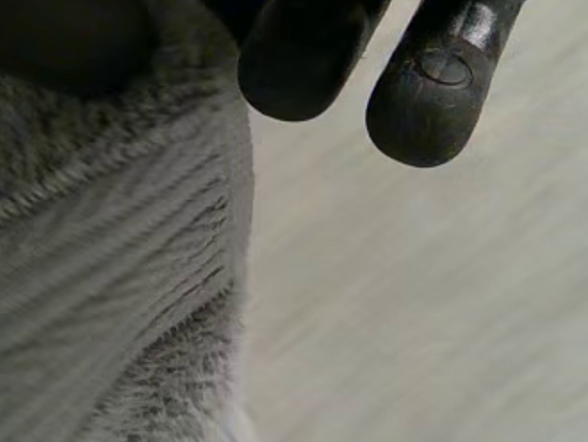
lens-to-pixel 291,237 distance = 60.3 cm
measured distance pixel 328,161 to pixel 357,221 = 5.7 cm
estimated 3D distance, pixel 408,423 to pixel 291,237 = 17.4 cm
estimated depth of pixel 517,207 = 61.3 cm
